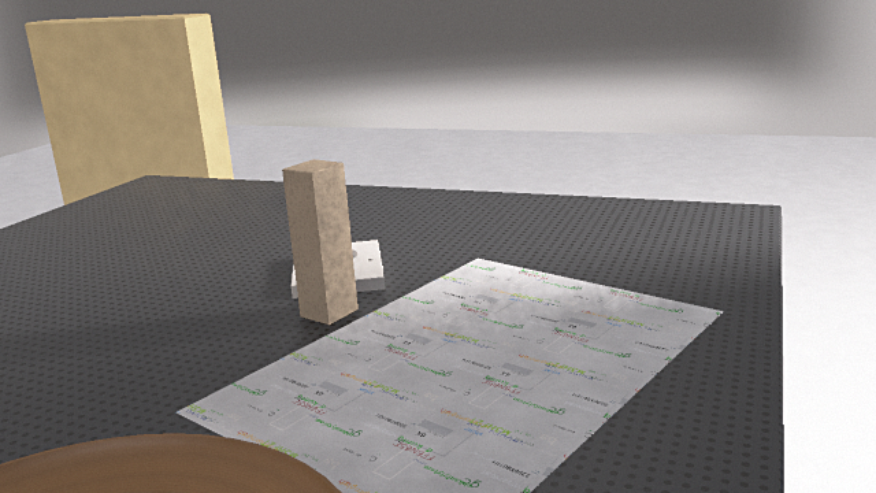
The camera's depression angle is 19 degrees.
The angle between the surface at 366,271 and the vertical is 89 degrees.
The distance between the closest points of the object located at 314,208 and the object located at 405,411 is 1.0 cm.
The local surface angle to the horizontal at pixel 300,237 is 90 degrees.
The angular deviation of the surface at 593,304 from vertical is 90 degrees.
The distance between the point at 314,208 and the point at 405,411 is 16.2 cm.
